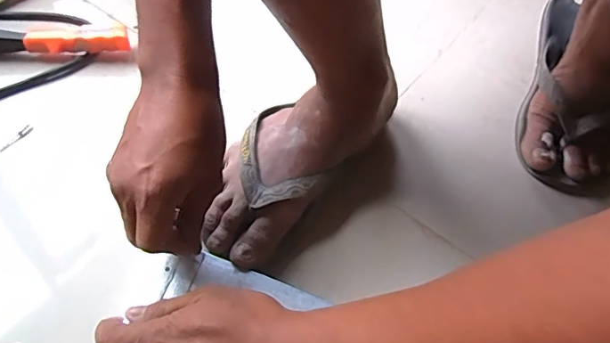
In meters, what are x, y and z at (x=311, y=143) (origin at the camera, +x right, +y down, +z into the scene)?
(0.005, -0.023, 0.421)

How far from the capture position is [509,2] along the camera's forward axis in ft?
2.308

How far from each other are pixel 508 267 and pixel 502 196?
0.311m

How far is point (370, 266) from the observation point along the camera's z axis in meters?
0.449

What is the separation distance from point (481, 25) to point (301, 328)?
20.01 inches

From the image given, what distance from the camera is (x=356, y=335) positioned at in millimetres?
276

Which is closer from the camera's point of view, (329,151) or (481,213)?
(329,151)

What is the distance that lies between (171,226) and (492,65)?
0.439 meters

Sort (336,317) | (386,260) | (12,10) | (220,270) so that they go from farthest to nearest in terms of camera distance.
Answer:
1. (12,10)
2. (386,260)
3. (220,270)
4. (336,317)

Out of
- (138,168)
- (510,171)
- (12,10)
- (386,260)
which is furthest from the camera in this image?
(12,10)

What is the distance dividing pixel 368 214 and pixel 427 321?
0.772 ft

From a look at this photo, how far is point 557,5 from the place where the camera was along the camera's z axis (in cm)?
61.0

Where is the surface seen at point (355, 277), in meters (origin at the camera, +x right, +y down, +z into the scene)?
(0.043, 0.091, 0.441)

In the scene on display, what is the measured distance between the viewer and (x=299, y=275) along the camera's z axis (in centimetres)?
42.6

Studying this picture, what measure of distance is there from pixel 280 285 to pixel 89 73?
321 millimetres

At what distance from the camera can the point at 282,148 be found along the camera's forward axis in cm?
43.2

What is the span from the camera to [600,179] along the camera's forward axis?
526 millimetres

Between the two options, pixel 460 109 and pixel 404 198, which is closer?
pixel 404 198

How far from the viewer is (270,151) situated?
438 millimetres

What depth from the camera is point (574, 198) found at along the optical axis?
0.513 m

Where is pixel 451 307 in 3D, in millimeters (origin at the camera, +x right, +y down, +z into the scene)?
(66, 62, 233)

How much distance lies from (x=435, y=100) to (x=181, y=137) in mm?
329

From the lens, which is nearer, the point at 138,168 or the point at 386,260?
the point at 138,168
